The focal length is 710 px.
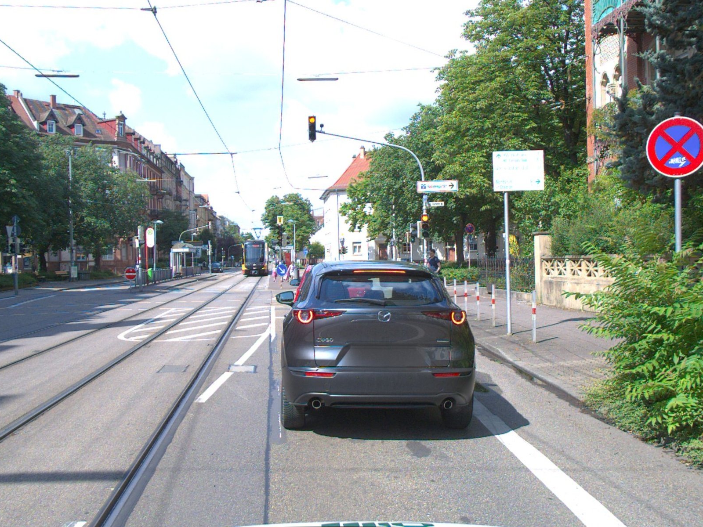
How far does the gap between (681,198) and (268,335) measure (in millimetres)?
8612

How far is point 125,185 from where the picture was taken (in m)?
70.3

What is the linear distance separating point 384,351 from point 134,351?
742 centimetres

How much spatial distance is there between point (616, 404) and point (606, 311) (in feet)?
3.18

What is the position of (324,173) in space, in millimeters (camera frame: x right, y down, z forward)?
(-2363, -7300, 60503)

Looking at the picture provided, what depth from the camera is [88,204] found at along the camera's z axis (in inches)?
2470

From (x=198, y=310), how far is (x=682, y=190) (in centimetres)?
1457

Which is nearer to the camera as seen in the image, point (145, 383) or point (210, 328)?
point (145, 383)

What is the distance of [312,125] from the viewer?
25.4 metres

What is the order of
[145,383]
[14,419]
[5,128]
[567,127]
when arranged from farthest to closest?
[5,128]
[567,127]
[145,383]
[14,419]

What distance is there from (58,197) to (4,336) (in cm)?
3874

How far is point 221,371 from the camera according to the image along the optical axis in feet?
32.8

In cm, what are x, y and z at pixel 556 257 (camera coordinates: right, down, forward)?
(575, -16, 1997)

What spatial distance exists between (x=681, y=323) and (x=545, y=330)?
813cm

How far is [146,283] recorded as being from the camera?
44739 mm

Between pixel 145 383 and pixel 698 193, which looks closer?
pixel 145 383

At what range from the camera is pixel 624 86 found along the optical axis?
12.1 meters

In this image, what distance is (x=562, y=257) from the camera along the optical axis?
64.5 ft

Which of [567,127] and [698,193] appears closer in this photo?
[698,193]

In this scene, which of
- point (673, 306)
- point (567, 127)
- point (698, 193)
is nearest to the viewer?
point (673, 306)

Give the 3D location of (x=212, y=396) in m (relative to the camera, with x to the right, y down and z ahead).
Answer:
(-1.57, 1.44, 8.04)

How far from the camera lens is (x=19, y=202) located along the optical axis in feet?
145

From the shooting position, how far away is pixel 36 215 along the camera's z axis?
46.0 meters
